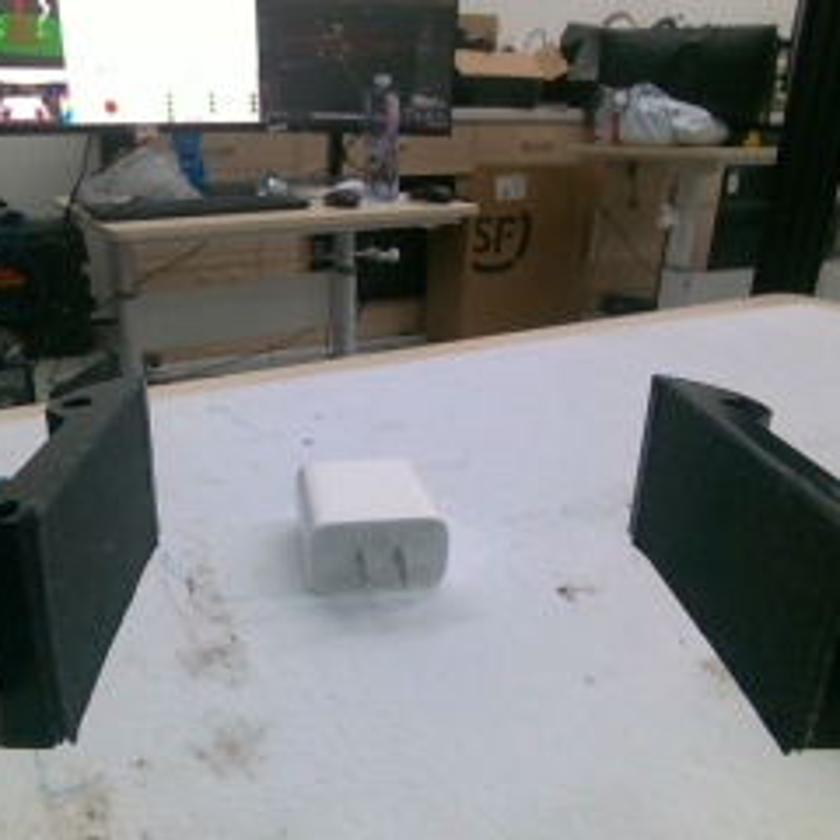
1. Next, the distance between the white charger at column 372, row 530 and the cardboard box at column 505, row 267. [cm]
264.2 centimetres
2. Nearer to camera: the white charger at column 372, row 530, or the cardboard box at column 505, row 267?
The white charger
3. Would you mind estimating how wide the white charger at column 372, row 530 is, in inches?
1.8 inches
